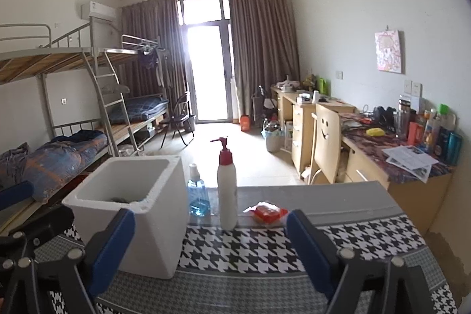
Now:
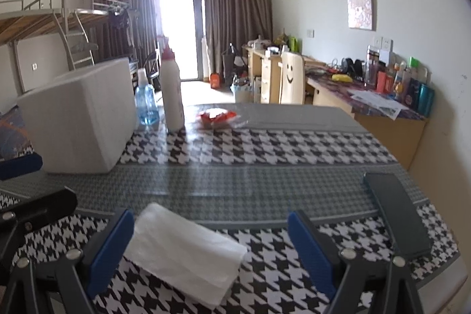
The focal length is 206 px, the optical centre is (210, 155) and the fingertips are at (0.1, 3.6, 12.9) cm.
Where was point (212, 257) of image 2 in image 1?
out of view
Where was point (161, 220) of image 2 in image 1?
out of view
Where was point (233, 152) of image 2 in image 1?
[287, 259]
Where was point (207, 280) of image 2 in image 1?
out of view
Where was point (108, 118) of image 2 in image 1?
[168, 231]
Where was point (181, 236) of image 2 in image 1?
out of view
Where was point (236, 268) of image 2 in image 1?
out of view
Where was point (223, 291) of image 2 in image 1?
out of view
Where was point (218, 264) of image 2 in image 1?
out of view
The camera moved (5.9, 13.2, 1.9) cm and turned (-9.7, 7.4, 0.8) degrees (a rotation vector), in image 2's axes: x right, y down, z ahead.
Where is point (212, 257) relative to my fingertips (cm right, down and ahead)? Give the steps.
Same point in image 1: out of view, so can't triangulate
Depth ≈ 16.3 cm
Right of the camera ≈ 0.2 cm
Down from the camera ≈ 8.9 cm
From the fingertips = (right, down, depth) - fingertips = (0.2, 8.9, 16.3) - (0.1, 3.6, 12.9) = (0.1, 5.3, 3.4) cm
Between the fingers? no
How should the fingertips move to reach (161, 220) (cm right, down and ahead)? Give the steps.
Same point in image 1: out of view, so can't triangulate
Depth ≈ 19.7 cm
Right of the camera ≈ -5.0 cm
Down from the camera ≈ 6.6 cm
From the fingertips = (right, down, depth) - fingertips = (-5.0, 6.6, 19.7) - (0.1, 3.6, 12.9) = (-5.1, 3.0, 6.8) cm
Between the fingers? no
